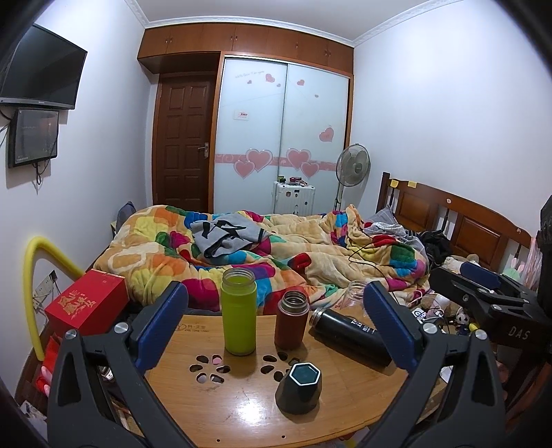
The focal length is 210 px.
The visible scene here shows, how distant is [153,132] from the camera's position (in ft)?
7.709

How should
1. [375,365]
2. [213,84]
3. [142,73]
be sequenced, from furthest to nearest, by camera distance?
[213,84] > [142,73] > [375,365]

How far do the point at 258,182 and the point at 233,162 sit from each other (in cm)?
35.6

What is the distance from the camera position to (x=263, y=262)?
822mm

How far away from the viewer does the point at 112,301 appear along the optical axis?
1.470 feet

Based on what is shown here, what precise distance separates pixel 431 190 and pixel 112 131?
276.7 cm

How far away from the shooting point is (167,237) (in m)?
0.971

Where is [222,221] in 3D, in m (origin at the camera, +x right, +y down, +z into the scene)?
(-0.273, -0.008, 1.041)

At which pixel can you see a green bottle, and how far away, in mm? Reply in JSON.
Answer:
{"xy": [239, 312], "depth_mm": 328}

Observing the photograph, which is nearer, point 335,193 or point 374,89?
point 374,89

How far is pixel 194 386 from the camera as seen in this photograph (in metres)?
0.271

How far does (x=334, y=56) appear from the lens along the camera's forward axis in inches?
75.71

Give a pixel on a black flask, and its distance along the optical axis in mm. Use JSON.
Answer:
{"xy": [350, 336], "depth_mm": 373}

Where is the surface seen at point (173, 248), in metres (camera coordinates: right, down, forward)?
(-0.508, 0.126, 0.951)

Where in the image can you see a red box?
[86,302]

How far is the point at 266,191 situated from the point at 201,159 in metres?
1.064

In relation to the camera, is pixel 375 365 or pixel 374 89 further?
pixel 374 89

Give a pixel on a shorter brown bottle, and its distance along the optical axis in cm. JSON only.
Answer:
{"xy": [292, 319], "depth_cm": 35.8}

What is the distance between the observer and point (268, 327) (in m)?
0.455

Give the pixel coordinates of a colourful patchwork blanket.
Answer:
[276, 255]

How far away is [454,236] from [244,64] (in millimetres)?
2503

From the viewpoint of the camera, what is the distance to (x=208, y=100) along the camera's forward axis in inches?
94.16
